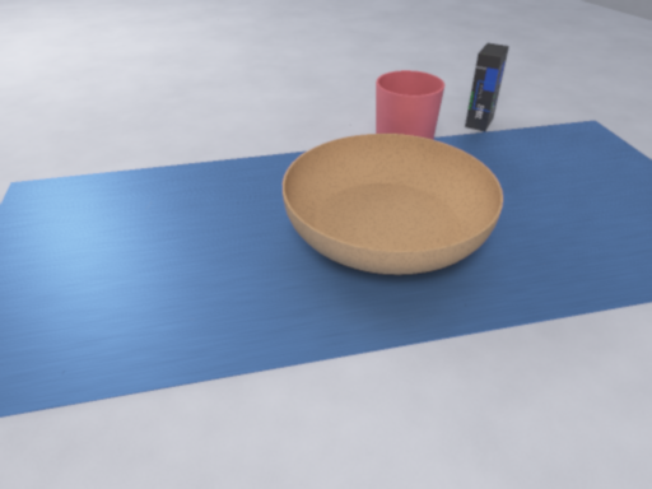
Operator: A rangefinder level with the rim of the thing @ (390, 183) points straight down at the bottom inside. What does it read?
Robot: 0.030 m.
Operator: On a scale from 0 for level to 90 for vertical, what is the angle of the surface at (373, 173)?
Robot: 37°.
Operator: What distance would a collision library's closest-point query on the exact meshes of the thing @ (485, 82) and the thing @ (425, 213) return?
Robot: 0.101 m.
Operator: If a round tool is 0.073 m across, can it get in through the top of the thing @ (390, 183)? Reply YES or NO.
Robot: YES.
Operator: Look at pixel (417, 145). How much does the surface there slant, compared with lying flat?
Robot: 84°.
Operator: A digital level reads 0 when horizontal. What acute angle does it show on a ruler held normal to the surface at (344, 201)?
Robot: 90°.
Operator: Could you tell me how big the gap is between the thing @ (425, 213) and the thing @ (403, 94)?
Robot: 0.013 m.
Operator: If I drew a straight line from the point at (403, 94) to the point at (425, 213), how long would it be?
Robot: 0.088 m.
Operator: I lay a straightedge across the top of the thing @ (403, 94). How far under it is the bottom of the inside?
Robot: 0.056 m.
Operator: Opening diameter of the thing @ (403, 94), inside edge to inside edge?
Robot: 0.047 m.
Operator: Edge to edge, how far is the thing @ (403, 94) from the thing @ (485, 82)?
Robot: 0.049 m.
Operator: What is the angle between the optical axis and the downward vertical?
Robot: 51°.
